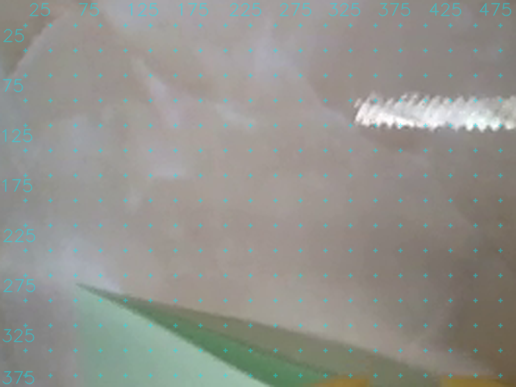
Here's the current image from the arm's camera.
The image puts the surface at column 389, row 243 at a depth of 10.6 cm.
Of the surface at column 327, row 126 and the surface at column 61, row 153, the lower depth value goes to the surface at column 327, row 126.
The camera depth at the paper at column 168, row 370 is 14.5 cm.
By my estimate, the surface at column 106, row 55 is 13.8 cm from the camera.
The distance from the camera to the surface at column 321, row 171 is 11.2 cm.
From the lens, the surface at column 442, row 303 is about 10.2 cm away.
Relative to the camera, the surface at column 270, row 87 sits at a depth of 11.5 cm.
